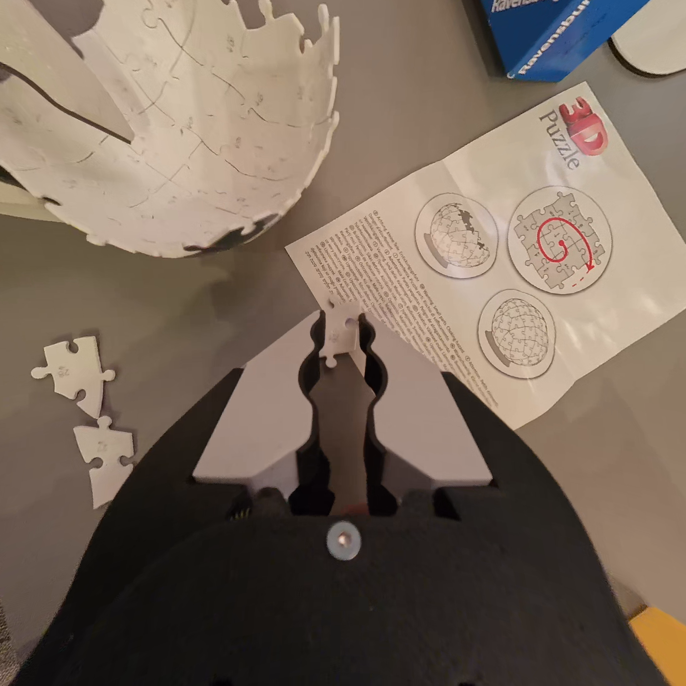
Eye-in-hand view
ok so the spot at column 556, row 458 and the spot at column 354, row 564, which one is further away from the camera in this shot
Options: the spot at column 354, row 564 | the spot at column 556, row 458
the spot at column 556, row 458
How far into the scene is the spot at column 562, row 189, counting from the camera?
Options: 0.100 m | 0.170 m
0.170 m
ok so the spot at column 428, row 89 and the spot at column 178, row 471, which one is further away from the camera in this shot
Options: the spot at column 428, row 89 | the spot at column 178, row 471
the spot at column 428, row 89
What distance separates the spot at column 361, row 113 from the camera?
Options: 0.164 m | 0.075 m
0.164 m
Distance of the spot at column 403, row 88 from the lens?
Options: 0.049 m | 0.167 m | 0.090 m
0.167 m
